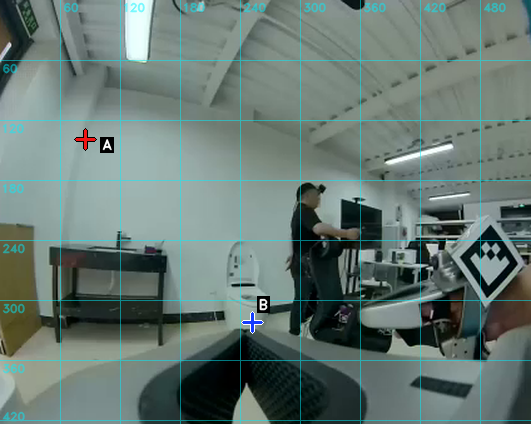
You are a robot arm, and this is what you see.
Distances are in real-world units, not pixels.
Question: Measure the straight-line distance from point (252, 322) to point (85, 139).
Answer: Estimated: 2.65 meters.

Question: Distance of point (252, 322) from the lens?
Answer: That's 1.66 meters.

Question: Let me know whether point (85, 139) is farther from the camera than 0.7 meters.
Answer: yes

